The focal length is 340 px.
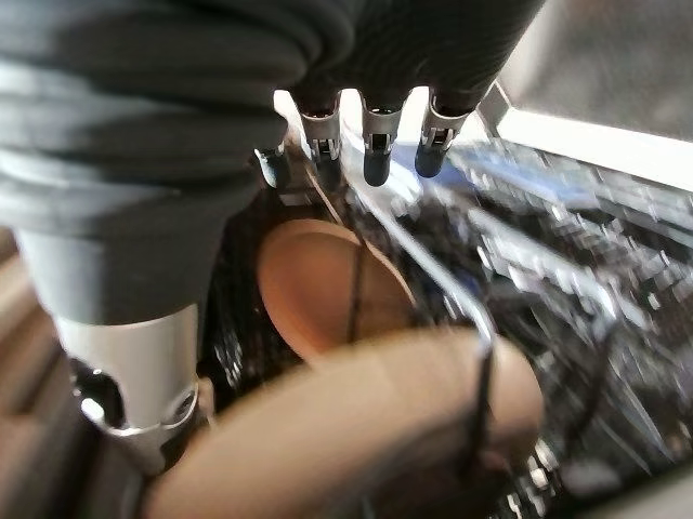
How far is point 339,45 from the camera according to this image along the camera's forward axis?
0.06 m

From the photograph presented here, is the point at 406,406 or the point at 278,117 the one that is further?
the point at 406,406

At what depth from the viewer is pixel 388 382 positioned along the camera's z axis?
6.14 inches

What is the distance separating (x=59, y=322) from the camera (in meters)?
0.07

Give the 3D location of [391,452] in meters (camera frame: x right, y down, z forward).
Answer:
(0.027, 0.077, 0.150)

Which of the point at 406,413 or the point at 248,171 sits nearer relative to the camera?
the point at 248,171

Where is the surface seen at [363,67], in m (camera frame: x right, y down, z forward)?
(0.007, -0.043, 0.071)

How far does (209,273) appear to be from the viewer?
0.250ft

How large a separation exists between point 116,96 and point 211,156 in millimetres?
15

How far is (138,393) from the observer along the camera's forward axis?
0.265ft

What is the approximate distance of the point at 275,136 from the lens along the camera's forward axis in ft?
0.21

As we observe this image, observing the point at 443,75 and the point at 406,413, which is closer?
the point at 443,75

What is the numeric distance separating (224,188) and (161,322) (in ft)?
0.11

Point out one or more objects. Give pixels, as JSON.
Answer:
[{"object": "dishwasher rack", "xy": [563, 270]}]

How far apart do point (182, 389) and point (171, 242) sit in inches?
1.75

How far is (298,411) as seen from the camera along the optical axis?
0.490ft

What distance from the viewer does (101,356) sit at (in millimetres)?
73

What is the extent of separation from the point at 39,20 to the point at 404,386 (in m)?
0.16
